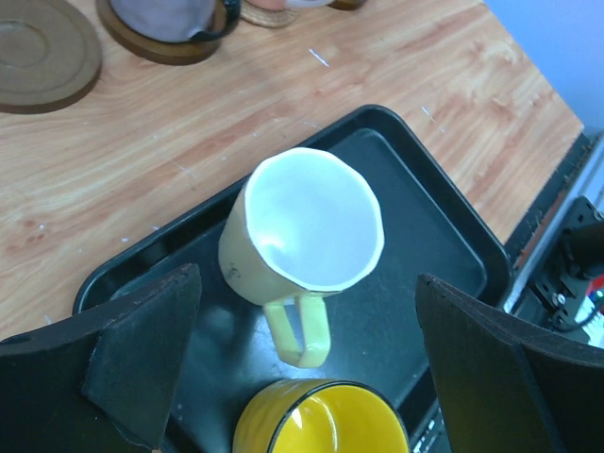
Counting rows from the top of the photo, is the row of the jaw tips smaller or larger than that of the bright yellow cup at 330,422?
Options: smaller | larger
smaller
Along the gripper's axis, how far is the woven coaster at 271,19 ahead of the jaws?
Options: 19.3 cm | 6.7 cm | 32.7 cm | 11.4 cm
32.7 cm
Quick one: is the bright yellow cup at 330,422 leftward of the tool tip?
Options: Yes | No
No
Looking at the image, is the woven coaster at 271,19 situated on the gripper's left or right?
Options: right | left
left
